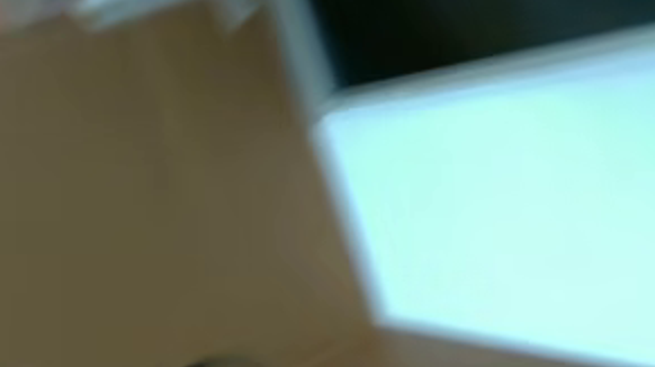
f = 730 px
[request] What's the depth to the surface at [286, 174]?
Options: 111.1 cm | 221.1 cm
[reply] 111.1 cm
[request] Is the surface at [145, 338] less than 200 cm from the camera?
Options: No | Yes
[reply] Yes
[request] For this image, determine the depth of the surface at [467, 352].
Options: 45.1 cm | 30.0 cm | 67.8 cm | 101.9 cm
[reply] 101.9 cm
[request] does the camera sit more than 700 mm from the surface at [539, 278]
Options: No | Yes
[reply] Yes
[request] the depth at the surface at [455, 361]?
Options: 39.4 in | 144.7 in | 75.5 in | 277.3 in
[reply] 39.4 in
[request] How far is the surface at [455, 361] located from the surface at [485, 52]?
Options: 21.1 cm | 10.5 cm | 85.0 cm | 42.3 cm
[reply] 42.3 cm
